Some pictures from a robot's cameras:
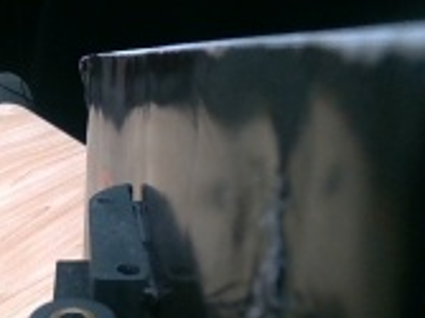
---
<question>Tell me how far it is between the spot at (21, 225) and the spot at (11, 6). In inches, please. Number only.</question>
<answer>52.0</answer>
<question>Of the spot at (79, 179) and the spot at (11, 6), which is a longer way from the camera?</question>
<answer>spot at (11, 6)</answer>
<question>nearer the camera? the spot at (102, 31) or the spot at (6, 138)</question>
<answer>spot at (6, 138)</answer>
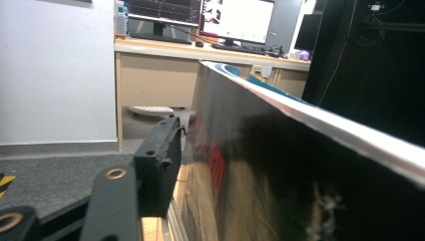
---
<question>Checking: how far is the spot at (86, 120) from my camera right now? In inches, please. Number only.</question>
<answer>54.6</answer>
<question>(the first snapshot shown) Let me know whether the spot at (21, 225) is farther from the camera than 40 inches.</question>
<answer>no</answer>
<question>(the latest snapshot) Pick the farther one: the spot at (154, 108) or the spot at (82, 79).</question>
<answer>spot at (154, 108)</answer>
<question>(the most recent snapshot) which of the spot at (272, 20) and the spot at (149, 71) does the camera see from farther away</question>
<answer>spot at (272, 20)</answer>
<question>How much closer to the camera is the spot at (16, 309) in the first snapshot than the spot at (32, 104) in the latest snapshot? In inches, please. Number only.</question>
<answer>32.3</answer>
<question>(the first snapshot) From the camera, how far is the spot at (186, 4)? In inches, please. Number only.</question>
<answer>57.1</answer>
